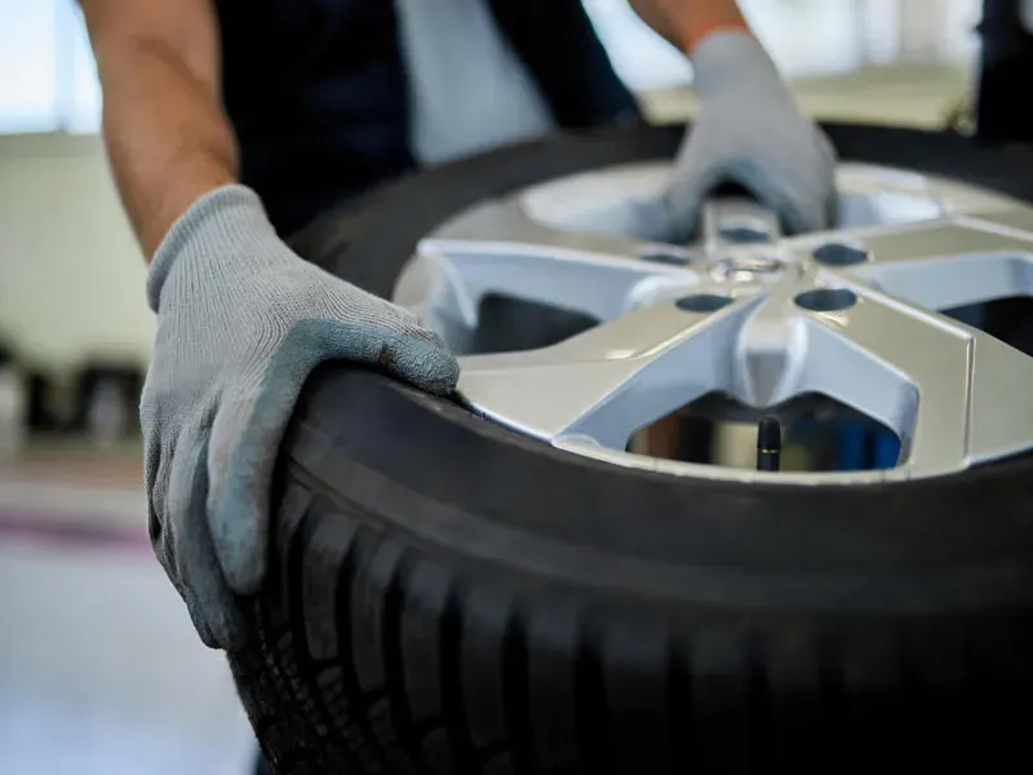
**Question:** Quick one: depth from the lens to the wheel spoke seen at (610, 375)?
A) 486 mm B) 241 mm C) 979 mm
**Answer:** C)

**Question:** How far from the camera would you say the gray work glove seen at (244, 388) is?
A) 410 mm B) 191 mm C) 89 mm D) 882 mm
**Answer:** D)

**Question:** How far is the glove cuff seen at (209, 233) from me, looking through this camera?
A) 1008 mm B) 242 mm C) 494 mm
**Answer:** A)

